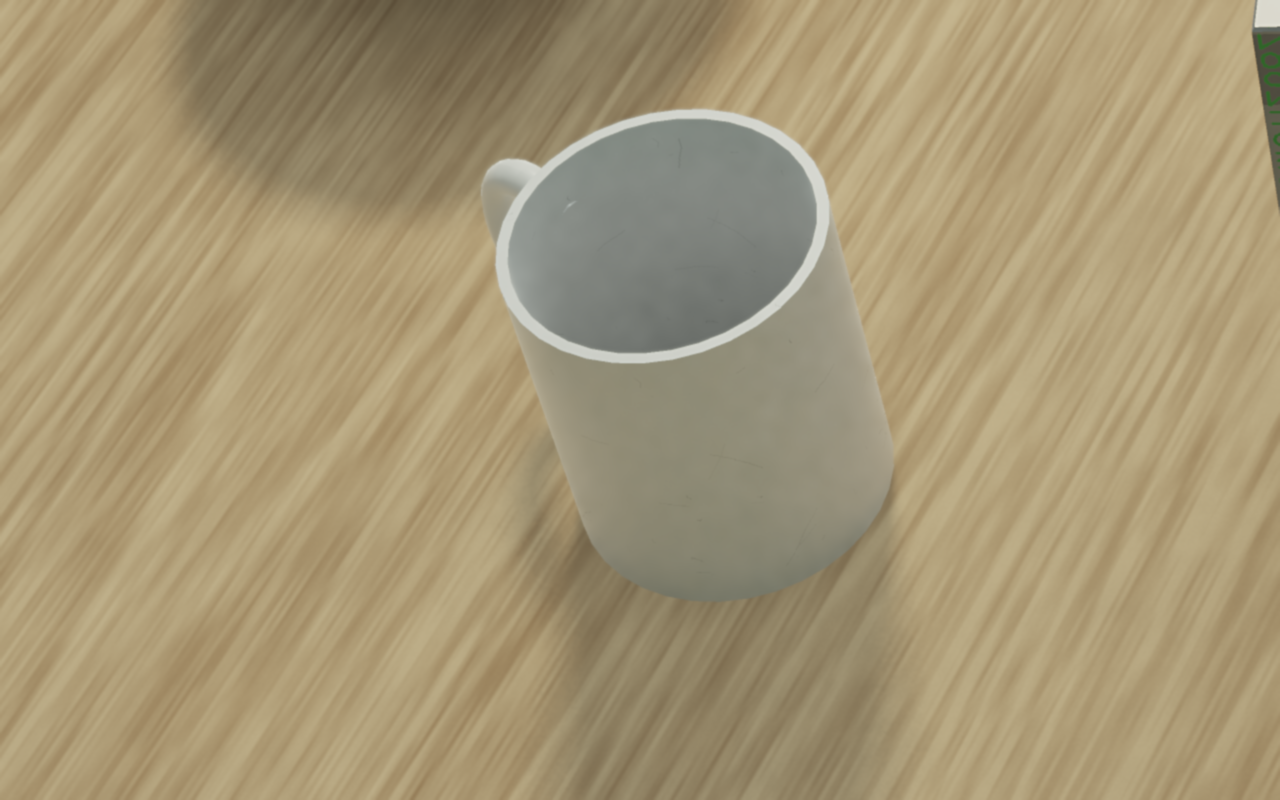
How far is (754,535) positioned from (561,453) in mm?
54

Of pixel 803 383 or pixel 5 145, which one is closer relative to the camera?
pixel 803 383

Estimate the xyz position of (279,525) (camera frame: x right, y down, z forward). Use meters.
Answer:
(-0.096, 0.034, 1.191)

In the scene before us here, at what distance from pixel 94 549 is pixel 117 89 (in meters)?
0.177

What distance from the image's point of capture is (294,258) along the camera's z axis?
1.255m

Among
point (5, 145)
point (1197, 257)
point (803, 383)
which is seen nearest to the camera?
point (803, 383)

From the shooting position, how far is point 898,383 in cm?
117.7

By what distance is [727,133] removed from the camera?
1.123 meters

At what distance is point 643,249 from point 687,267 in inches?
0.59

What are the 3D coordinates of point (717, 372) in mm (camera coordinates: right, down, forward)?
(19, -7, 1077)

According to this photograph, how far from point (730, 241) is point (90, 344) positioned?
0.665 feet

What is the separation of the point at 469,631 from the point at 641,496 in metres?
0.069

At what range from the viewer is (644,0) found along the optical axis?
4.244 ft

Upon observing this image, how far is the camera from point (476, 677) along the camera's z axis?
3.750 feet

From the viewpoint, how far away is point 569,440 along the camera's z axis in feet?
3.667

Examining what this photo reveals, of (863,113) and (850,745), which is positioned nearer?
(850,745)

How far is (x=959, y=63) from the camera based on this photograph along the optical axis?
1250mm

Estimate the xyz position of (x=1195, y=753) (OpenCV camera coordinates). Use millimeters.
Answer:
(135, 86, 1080)

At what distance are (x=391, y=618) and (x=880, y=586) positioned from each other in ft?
0.425

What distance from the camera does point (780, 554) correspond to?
113.1 centimetres

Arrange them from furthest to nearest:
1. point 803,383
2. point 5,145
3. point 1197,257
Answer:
point 5,145 > point 1197,257 > point 803,383

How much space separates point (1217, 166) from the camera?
120.4cm
